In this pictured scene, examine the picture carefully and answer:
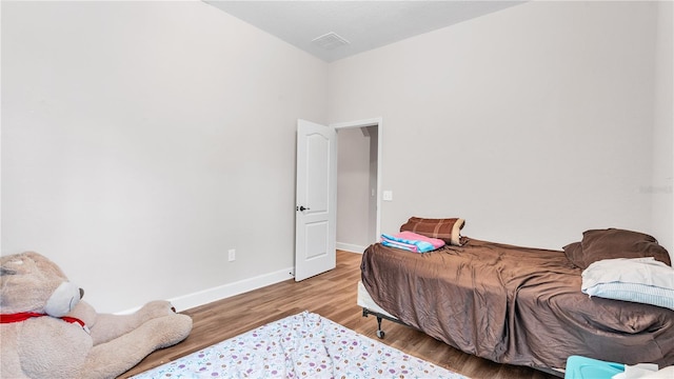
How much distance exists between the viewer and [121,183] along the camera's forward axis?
246 centimetres

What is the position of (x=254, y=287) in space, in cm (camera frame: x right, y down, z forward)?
(-95, 113, 345)

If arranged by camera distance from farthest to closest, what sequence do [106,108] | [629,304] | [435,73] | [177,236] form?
[435,73] → [177,236] → [106,108] → [629,304]

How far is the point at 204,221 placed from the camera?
3.03m

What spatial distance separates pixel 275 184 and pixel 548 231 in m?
2.90

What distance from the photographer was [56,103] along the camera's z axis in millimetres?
2150

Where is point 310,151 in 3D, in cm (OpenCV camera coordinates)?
(-35, -50, 394)

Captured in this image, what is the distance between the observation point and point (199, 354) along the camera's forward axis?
5.86 feet

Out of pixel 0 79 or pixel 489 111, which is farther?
pixel 489 111

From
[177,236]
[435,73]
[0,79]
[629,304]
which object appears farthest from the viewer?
[435,73]

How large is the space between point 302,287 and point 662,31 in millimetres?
3849

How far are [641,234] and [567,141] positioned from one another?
935 mm

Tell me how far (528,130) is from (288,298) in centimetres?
293

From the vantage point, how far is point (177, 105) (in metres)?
2.79

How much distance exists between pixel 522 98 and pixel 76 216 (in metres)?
3.94

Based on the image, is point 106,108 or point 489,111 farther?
point 489,111

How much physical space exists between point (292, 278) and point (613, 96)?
3.73 metres

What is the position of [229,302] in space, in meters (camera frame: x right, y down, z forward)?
(-1.10, 1.15, 3.06)

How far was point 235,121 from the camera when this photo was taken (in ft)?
10.7

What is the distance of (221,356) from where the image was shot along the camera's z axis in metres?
1.75

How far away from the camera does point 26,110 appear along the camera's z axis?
2.03 meters

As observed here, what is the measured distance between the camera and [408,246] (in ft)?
8.13

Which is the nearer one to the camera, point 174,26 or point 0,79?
point 0,79
